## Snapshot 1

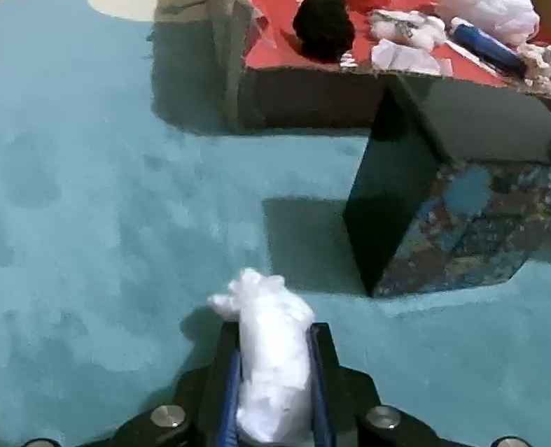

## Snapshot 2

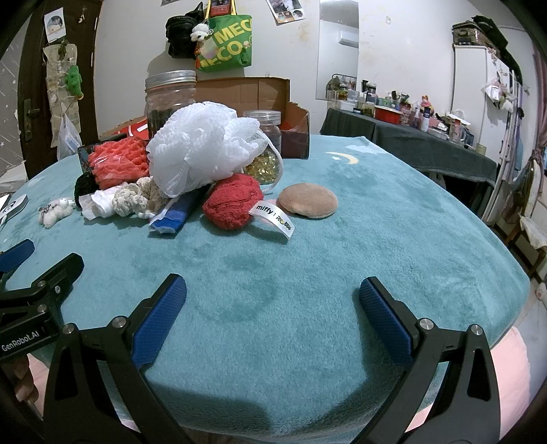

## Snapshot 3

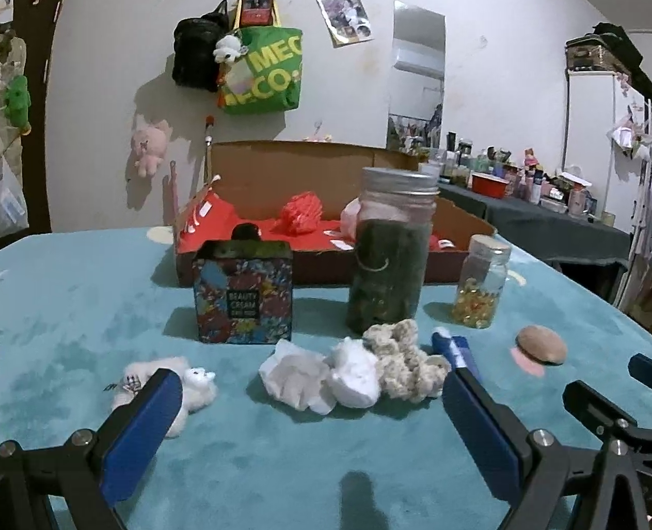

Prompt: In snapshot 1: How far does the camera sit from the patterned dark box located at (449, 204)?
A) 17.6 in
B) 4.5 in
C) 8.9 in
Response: B

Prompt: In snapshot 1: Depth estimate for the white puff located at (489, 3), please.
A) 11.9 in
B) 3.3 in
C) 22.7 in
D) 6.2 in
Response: A

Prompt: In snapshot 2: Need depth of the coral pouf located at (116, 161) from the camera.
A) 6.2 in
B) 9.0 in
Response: A

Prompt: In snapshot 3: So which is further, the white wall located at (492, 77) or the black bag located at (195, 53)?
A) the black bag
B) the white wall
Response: B

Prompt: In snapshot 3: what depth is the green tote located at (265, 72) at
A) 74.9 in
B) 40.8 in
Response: B

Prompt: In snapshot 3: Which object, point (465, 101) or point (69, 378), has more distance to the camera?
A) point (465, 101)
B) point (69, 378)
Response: A

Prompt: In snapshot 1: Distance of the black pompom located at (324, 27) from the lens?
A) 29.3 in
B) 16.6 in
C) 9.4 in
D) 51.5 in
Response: C

